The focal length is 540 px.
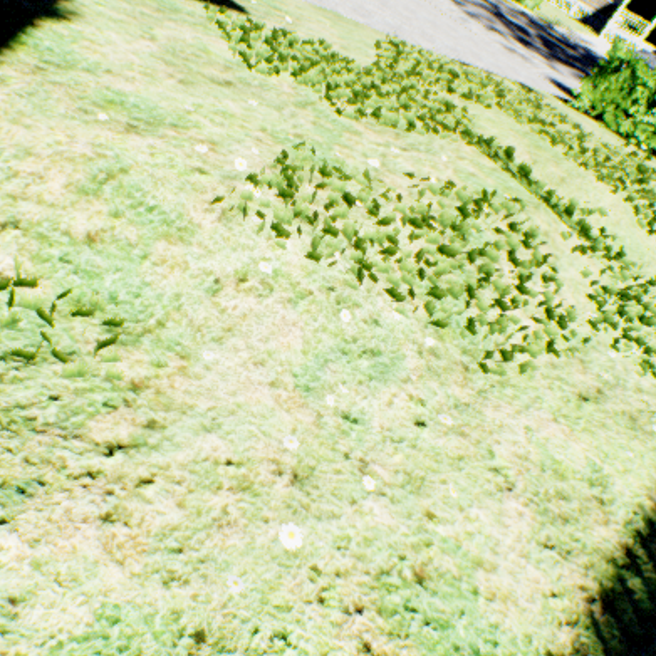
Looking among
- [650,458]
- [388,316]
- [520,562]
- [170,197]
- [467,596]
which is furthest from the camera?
[650,458]

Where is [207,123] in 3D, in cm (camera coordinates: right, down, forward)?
(-83, -139, 352)

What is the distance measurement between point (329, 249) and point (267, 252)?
335 mm

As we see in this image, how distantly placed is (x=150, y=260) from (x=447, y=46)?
1250cm

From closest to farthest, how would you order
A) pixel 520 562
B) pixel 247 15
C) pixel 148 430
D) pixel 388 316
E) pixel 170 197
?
pixel 148 430, pixel 520 562, pixel 170 197, pixel 388 316, pixel 247 15

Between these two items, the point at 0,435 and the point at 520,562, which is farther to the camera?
the point at 520,562

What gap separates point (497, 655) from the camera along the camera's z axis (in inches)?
85.0

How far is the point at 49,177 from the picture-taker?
254 cm

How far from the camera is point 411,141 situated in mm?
4866

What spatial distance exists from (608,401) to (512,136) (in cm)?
370

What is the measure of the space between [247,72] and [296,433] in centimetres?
327

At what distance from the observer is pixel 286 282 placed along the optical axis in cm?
286

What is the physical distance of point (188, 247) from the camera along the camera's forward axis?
8.89ft

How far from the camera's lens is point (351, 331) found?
9.63 ft

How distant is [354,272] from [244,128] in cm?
154

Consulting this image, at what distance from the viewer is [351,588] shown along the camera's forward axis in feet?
6.74

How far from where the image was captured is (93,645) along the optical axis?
60.0 inches

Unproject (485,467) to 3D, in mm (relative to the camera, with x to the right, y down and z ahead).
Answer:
(815, 728, 2954)

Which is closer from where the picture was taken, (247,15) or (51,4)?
(51,4)

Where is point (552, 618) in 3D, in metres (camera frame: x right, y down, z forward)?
(0.94, 1.23, 2.44)

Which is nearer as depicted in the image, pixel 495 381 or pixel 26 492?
pixel 26 492

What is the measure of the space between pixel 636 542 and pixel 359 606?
6.04 feet

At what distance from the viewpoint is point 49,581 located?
1.58 m
